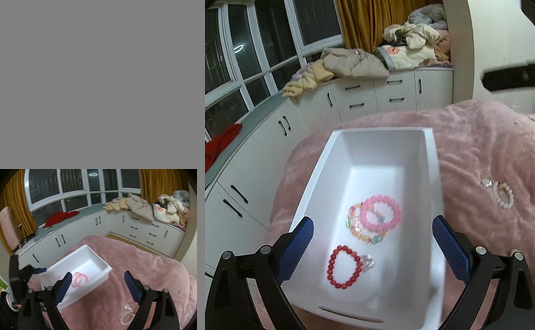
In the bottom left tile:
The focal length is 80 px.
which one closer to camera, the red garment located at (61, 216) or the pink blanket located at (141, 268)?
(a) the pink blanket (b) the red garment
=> a
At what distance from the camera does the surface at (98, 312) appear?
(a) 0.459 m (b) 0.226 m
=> b
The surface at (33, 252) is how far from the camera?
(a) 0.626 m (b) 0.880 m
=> a
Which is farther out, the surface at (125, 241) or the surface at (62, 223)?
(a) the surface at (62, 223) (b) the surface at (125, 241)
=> b
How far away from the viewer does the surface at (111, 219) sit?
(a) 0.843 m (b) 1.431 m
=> b
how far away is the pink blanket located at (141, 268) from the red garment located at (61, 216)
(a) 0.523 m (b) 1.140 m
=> b
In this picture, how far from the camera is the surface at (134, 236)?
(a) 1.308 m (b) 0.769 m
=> a
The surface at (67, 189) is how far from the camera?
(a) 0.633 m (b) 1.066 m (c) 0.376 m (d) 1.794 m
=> b
